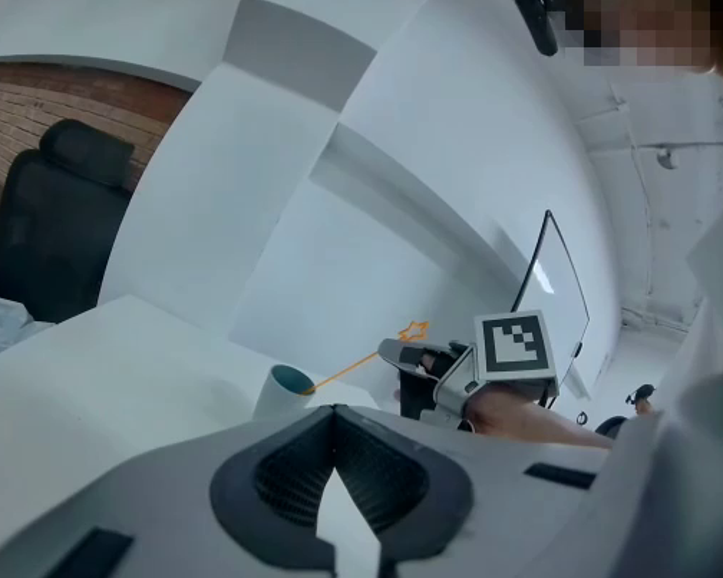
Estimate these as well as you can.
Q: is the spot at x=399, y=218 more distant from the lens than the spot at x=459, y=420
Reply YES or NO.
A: YES
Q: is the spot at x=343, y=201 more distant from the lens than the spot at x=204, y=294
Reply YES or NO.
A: YES
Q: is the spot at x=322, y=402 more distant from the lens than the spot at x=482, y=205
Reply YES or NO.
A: NO
